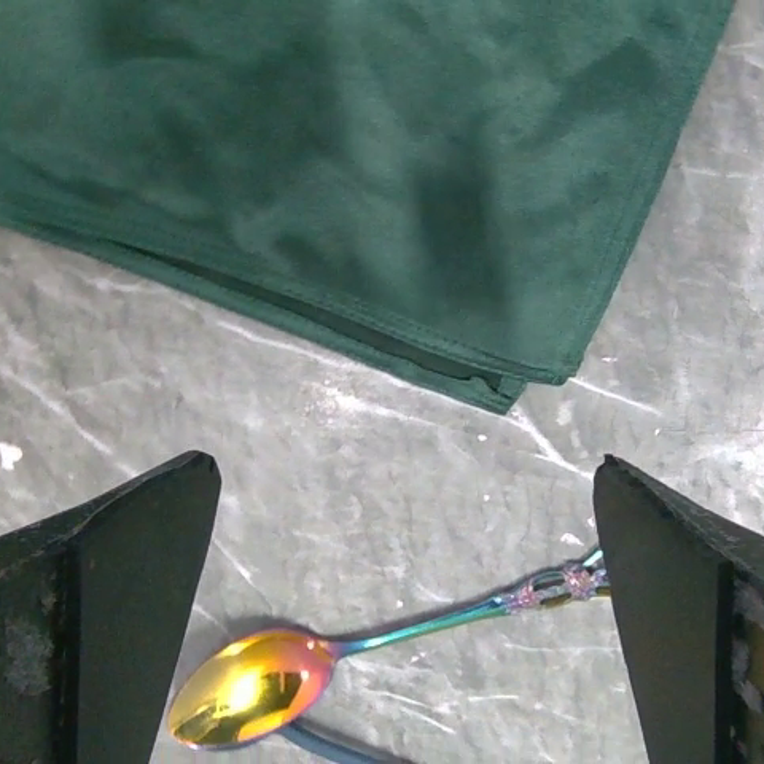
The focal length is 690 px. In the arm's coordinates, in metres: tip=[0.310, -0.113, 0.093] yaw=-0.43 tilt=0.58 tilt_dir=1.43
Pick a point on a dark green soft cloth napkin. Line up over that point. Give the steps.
Dark green soft cloth napkin: at (368, 166)
Where the gripper would land: (458, 358)
Offset right in the image ~ -0.030 m
Offset up in the image ~ 0.060 m
Image right, in the arm's axes = (cos(yaw), sin(yaw)) = (cos(-0.43), sin(-0.43)) = (0.909, -0.417)
Image up, in the arm's axes = (-sin(yaw), cos(yaw)) = (0.417, 0.909)
Move = offset right * image right + offset up * image up = -0.030 * (0.909, -0.417) + 0.060 * (0.417, 0.909) = (-0.002, 0.067) m
Goal = tip + move = (0.310, -0.113) + (-0.002, 0.067) = (0.308, -0.046) m
Distance to move = sqrt((-0.002)**2 + 0.067**2) = 0.067 m
Lined up before moving (within 0.02 m)? 0.067 >= 0.02, so no
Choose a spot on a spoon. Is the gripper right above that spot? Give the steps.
Spoon: at (260, 683)
Where the gripper would land: (458, 358)
Offset right in the image ~ -0.073 m
Offset up in the image ~ -0.135 m
Image right, in the arm's axes = (cos(yaw), sin(yaw)) = (cos(-0.43), sin(-0.43)) = (0.909, -0.417)
Image up, in the arm's axes = (-sin(yaw), cos(yaw)) = (0.417, 0.909)
Move = offset right * image right + offset up * image up = -0.073 * (0.909, -0.417) + (-0.135) * (0.417, 0.909) = (-0.123, -0.092) m
Goal = tip + move = (0.310, -0.113) + (-0.123, -0.092) = (0.187, -0.205) m
Distance to move = sqrt((-0.123)**2 + (-0.092)**2) = 0.154 m
Lined up (within 0.02 m)? 0.154 >= 0.02, so no
